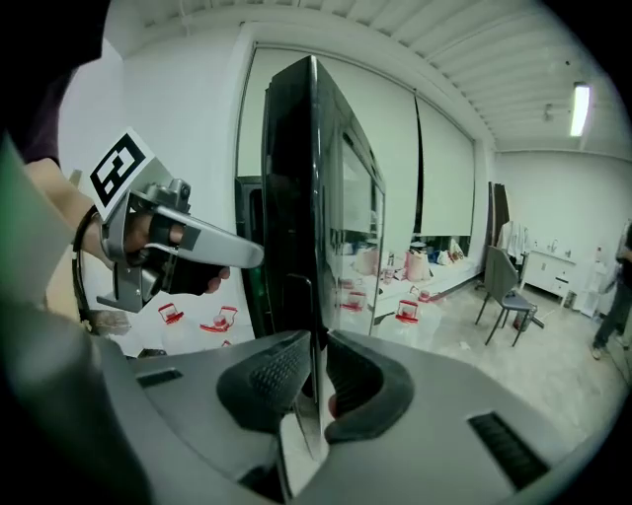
Is it the spot at pixel (386, 155) or the spot at pixel (239, 285) that's farther from the camera?
The spot at pixel (386, 155)

Find the depth of the spot at pixel (402, 209). (in feet) Roughly is fine.
5 ft

Which of the two, the spot at pixel (200, 319) or the spot at pixel (404, 266), is further from the camera?
The spot at pixel (404, 266)

What is the distance between the camera and the spot at pixel (413, 178)? (in feet) Roughly is fine.
4 ft

What's the distance from my viewpoint to the spot at pixel (441, 145)? (in feet) Roughly is fine.
4 ft

Tell me how far it is between the spot at pixel (239, 285) and the spot at pixel (386, 155). (in feet) Roughly is fine.
5 ft

Please compute the straight-line distance between the spot at pixel (404, 266) and the spot at pixel (402, 209). (in feet) Roughly is fine.
2 ft

